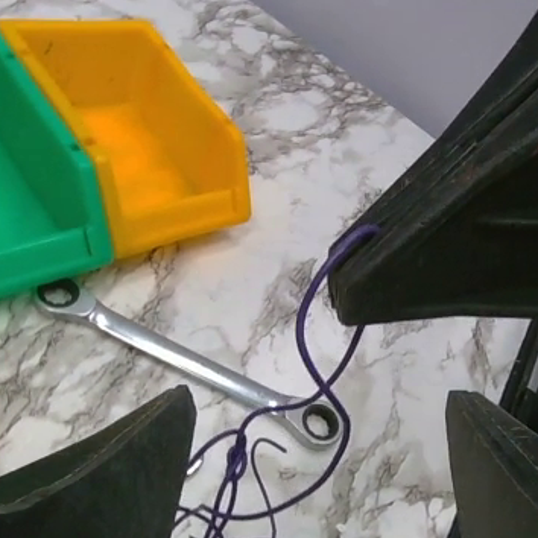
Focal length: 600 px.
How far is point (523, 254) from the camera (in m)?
0.140
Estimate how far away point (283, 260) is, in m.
0.512
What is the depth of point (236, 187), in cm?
46.7
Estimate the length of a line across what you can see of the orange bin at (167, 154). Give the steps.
Actual size ≈ 18.4 cm
Edge pixels: (87, 21), (198, 234)
Size in pixels = √((198 - 87)² + (234 - 21)²) = 240 px
